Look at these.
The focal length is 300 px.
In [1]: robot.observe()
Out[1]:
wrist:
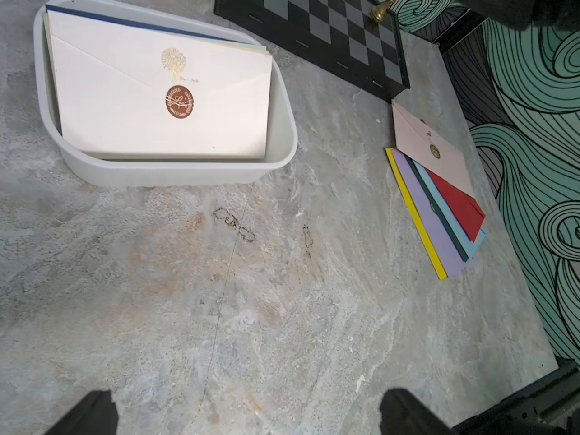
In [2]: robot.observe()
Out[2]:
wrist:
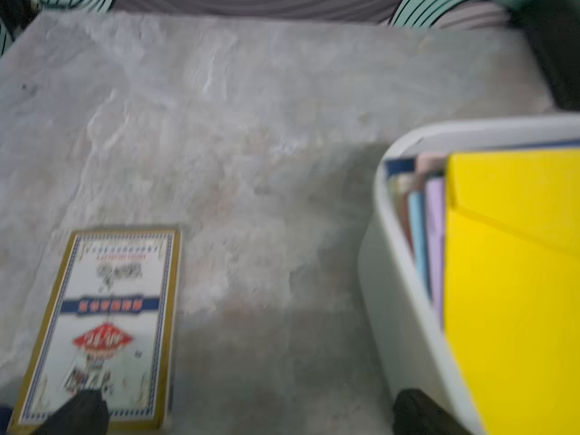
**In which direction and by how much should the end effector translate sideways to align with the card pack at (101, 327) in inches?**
2.9 inches to the left.

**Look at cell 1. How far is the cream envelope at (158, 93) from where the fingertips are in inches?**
I'd put it at 10.9 inches.

